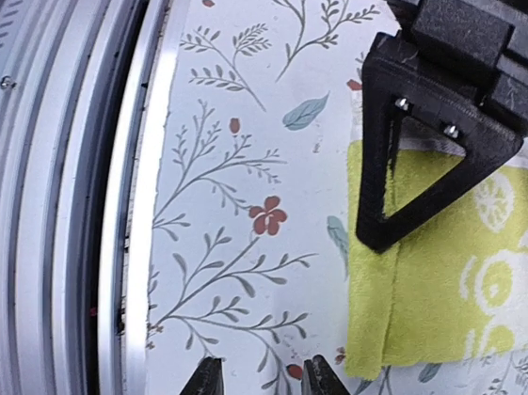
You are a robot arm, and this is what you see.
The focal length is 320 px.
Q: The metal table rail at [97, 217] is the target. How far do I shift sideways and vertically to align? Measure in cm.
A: left: 9.7 centimetres, up: 0.6 centimetres
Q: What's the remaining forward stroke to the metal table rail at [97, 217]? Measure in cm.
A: around 9.3 centimetres
